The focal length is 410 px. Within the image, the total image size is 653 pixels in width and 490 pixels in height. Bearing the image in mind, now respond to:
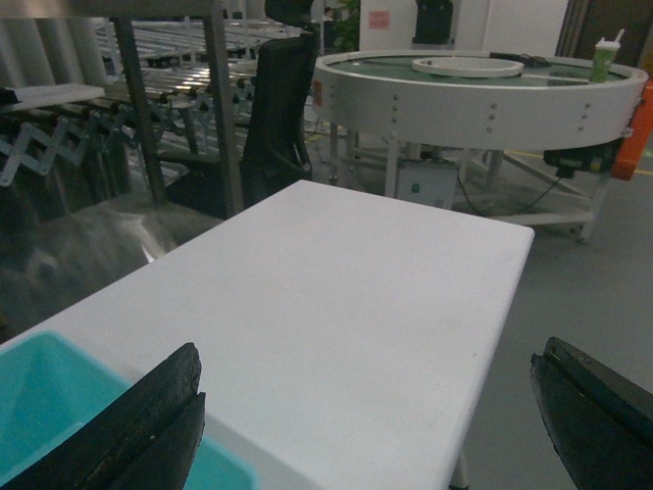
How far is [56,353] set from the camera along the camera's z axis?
327 millimetres

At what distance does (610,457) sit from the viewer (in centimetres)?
7.6

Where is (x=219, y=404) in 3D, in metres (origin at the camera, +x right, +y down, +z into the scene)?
(-0.111, 0.144, 0.395)

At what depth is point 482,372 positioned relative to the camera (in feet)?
1.439

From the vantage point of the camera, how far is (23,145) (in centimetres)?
128.2

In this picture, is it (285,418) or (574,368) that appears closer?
(574,368)

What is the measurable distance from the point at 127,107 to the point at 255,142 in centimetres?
57.0

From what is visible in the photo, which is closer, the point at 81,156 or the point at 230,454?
the point at 230,454

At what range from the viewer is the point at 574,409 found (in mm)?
86

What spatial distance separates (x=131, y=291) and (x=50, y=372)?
0.225 metres

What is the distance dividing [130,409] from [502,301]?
53.5 cm

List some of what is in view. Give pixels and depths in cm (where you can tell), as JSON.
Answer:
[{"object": "table", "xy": [337, 277], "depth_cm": 59.2}, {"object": "pale turquoise blue box", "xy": [41, 409]}, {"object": "shelf", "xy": [220, 113], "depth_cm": 110.9}]

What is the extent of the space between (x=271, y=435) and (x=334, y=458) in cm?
6.0

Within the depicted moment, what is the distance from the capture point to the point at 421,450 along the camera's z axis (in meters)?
0.357

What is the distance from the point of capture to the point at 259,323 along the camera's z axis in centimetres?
50.3

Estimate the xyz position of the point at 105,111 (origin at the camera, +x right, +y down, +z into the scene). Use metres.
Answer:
(-0.839, -0.525, 1.494)

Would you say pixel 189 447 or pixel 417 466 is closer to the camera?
pixel 189 447

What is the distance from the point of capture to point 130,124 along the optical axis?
61.77 inches
